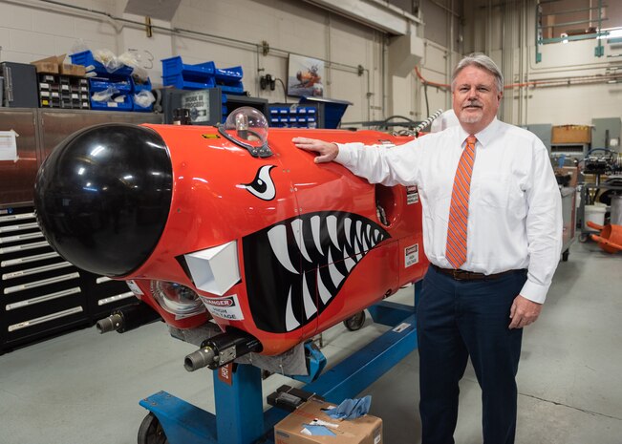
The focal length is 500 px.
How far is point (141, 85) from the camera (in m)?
4.500
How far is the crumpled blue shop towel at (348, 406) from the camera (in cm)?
172.0
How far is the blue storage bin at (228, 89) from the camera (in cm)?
531.2
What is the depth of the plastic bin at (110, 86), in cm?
415.6
